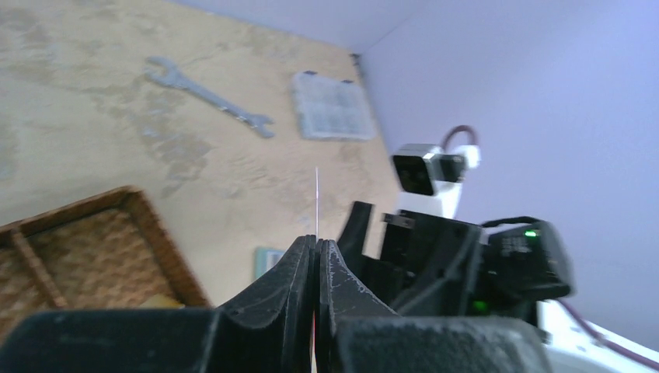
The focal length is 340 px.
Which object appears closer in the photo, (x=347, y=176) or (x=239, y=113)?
(x=239, y=113)

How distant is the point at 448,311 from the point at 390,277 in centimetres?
5.8

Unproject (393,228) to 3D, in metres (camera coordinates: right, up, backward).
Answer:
(0.057, -0.038, -0.322)

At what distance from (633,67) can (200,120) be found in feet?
2.426

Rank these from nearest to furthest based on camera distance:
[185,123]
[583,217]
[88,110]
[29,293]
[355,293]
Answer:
[355,293] < [29,293] < [88,110] < [185,123] < [583,217]

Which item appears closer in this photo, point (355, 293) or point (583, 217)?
point (355, 293)

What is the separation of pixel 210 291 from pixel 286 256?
398 mm

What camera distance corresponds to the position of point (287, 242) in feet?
1.880

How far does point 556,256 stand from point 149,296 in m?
0.440

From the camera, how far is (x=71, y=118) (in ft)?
1.353

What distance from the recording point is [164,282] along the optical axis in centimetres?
42.0

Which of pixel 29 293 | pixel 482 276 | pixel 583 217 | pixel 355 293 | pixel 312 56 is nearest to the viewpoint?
pixel 355 293

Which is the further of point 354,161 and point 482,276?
point 354,161

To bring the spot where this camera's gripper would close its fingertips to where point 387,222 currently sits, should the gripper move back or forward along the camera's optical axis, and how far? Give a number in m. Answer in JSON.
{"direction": "forward", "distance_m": 0.180}

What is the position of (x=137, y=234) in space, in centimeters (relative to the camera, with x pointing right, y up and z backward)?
(-24.7, -5.8, -41.8)

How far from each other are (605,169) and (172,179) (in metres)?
0.749

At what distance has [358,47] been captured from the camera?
0.928m

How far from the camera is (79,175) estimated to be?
0.398 meters

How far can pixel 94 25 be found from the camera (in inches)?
18.49

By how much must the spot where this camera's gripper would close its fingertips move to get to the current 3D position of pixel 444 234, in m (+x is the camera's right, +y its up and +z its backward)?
(0.092, -0.011, -0.109)

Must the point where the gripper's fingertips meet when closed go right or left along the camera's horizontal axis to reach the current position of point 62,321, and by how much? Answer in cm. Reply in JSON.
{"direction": "left", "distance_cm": 1.9}

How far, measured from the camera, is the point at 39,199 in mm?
364

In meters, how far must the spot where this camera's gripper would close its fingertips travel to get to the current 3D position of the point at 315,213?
0.492

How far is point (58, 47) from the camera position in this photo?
43.0 centimetres

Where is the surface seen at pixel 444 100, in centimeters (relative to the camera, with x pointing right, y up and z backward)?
(26.9, 21.2, -81.2)

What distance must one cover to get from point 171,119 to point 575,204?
74.9cm

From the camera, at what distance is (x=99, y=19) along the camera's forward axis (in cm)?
47.7
